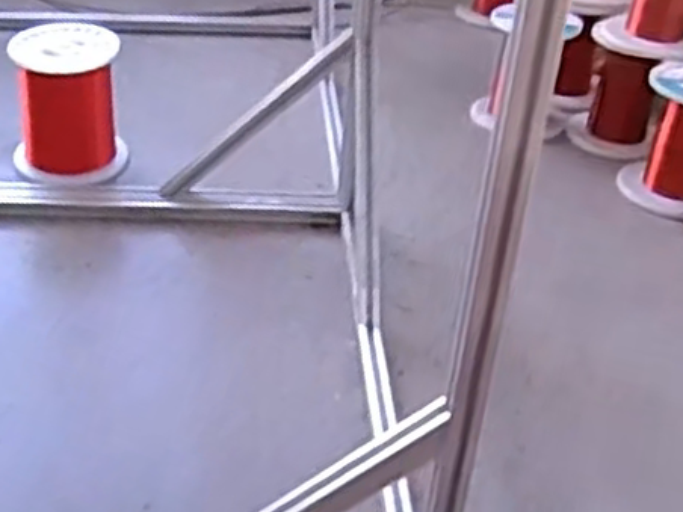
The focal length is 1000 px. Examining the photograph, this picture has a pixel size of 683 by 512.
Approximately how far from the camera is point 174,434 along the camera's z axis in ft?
4.34

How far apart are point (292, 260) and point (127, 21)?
33.26 inches

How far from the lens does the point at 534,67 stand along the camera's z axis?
70.3 centimetres

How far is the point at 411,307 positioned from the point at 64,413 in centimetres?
54.2

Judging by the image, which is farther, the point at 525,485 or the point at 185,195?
the point at 185,195

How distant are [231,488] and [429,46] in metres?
1.14

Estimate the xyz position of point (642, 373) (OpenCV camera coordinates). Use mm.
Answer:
(407, 159, 1469)

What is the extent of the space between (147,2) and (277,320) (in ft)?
4.63

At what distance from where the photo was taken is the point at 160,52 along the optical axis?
212.2 cm

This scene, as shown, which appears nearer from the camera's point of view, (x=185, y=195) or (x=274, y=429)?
(x=274, y=429)

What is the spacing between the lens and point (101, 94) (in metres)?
1.73

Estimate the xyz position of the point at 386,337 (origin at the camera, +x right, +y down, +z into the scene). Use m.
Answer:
(0.055, 0.114, 1.466)

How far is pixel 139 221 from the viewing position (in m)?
1.68

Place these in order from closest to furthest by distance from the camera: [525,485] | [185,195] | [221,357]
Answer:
1. [525,485]
2. [221,357]
3. [185,195]

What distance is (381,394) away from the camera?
137.0 centimetres

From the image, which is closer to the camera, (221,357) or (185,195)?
(221,357)

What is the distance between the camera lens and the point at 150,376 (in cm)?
140.7

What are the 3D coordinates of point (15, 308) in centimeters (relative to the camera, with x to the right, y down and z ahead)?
(-49.9, 8.0, 147.2)

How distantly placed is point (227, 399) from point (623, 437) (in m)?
0.52

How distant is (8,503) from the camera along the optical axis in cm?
119.8

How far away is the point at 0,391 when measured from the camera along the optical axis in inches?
52.53

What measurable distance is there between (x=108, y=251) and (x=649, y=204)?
93.5cm

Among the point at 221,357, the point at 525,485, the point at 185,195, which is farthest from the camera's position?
the point at 185,195
